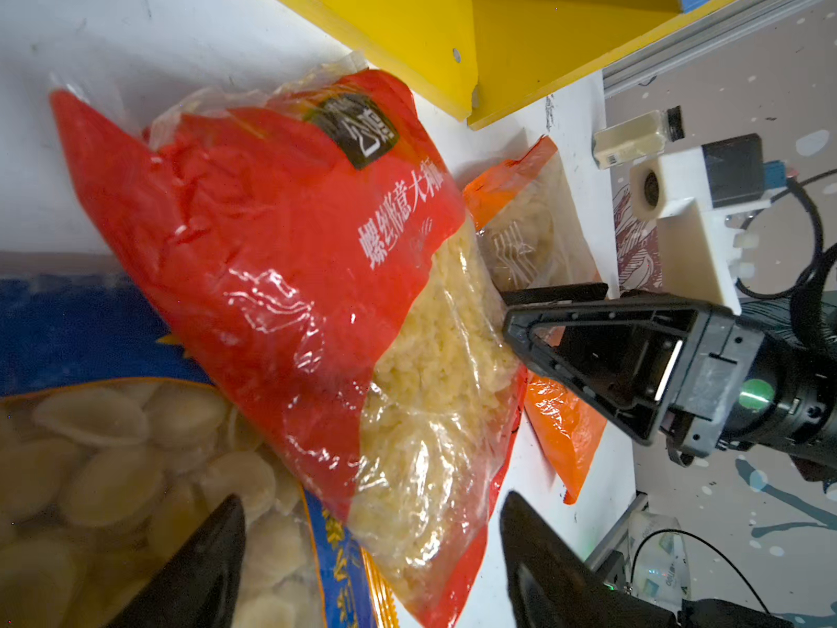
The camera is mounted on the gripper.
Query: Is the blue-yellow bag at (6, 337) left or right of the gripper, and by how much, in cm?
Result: left: 7.9
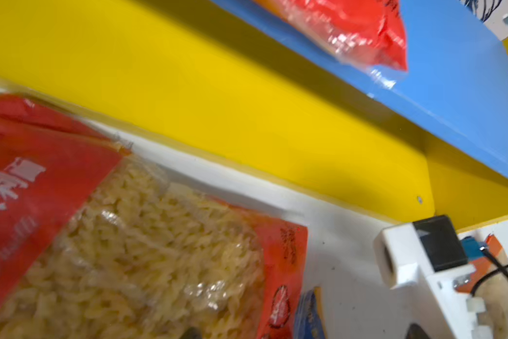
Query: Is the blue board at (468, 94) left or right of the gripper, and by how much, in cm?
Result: right: 13.4
